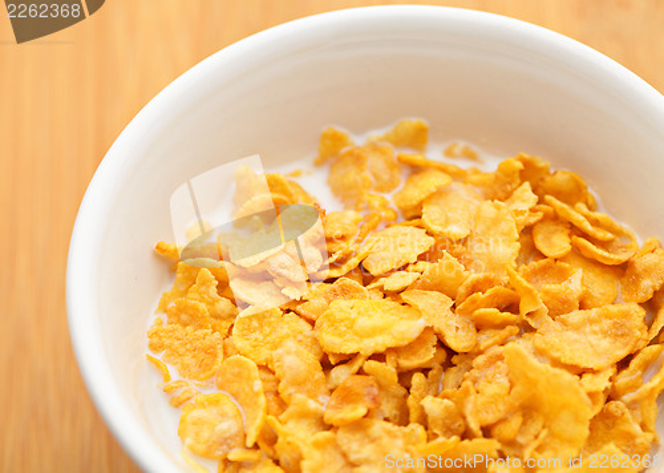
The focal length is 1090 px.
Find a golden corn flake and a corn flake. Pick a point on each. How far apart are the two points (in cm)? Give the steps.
Golden corn flake: pixel (549, 404), depth ≈ 22.2 cm
Corn flake: pixel (594, 335), depth ≈ 23.8 cm
Gap across the image ≈ 1.8 cm
Depth gap = 23.8 - 22.2 = 1.6 cm
Distance = sqrt(gap across the image^2 + depth gap^2) = sqrt(1.8^2 + 1.6^2) = 2.4 cm
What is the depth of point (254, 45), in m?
0.26
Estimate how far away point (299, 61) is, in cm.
26.4
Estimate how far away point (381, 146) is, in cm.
27.7
